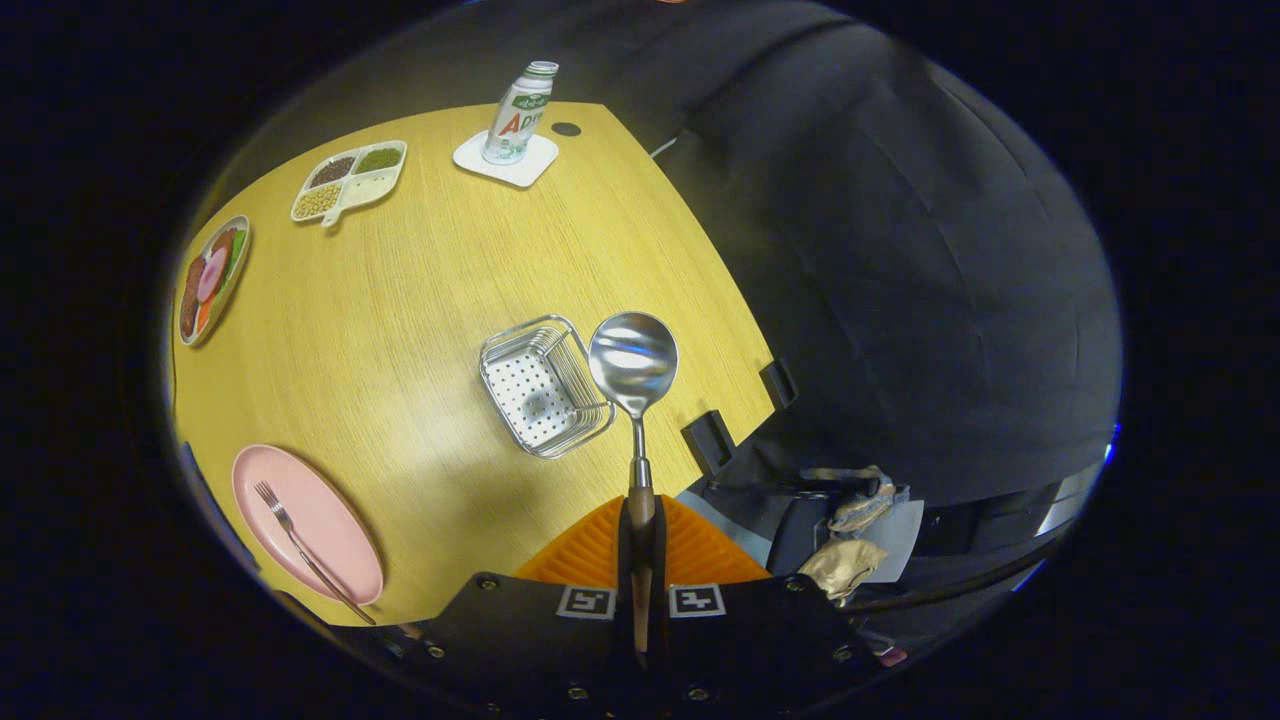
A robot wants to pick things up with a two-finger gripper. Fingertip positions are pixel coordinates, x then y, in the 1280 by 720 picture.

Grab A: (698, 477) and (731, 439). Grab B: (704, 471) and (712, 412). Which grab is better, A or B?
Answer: A

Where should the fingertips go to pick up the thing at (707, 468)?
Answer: [[685, 460], [728, 425]]

